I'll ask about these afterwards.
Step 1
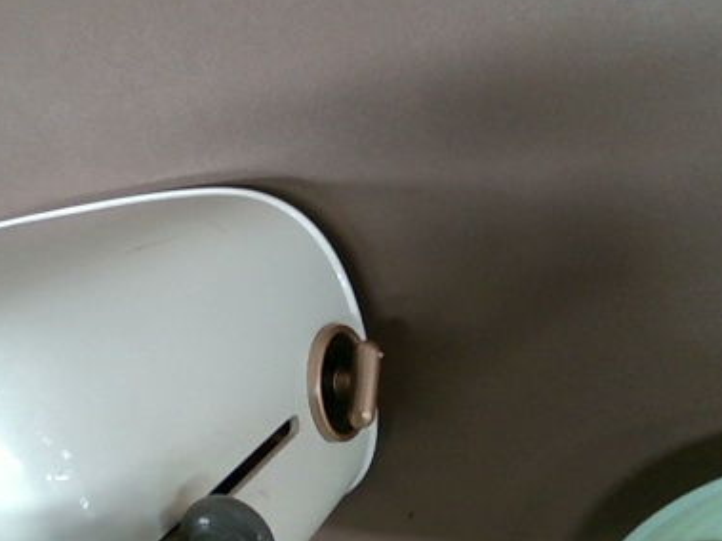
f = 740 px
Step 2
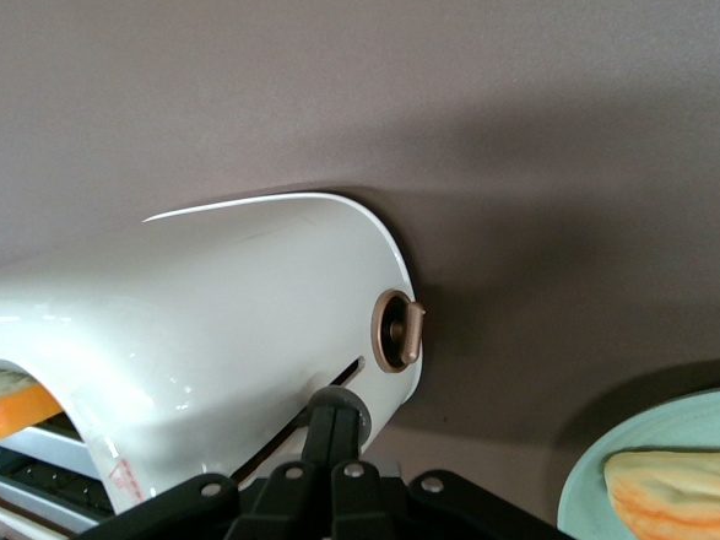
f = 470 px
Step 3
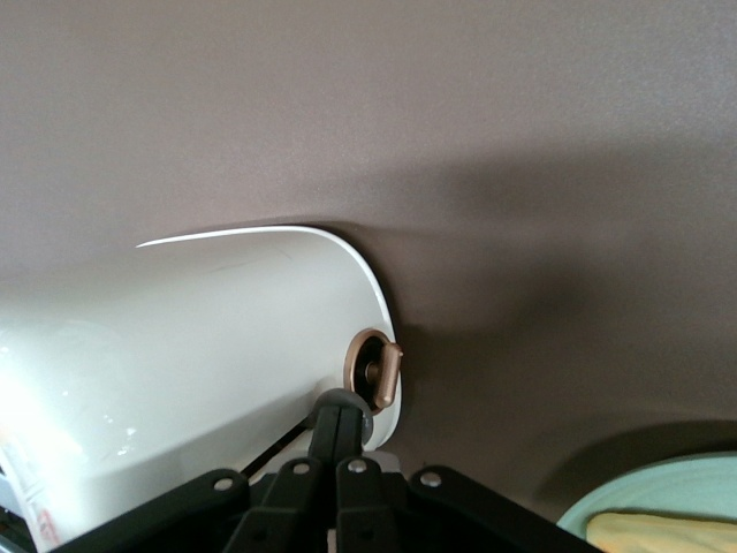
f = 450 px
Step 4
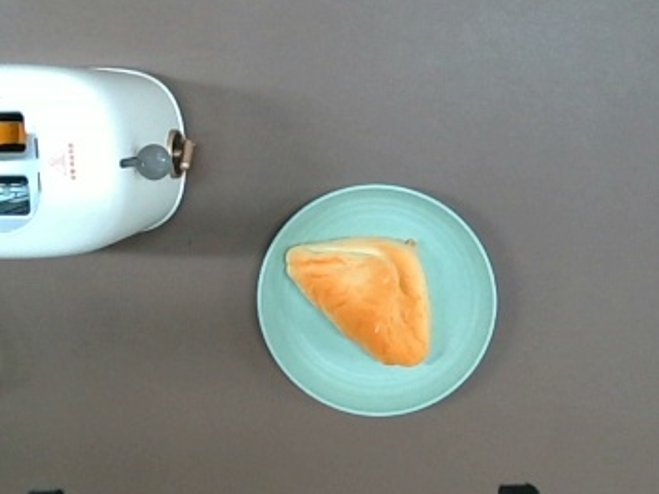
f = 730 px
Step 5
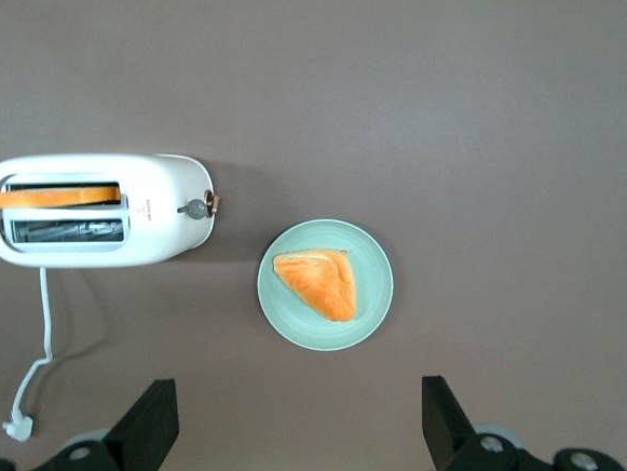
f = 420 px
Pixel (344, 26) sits 58 cm from the camera.
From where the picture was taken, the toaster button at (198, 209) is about 49 cm away.
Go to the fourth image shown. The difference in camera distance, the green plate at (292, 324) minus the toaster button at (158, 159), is 14 cm.
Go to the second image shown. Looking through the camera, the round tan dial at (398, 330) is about 22 cm away.
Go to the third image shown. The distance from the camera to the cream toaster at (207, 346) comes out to 15 cm.
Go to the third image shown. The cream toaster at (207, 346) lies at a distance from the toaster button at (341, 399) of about 5 cm.
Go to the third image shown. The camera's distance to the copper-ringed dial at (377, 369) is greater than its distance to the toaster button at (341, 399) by 4 cm.
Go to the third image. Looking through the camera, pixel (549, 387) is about 21 cm away.
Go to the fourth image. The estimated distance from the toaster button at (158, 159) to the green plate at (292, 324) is 21 cm.
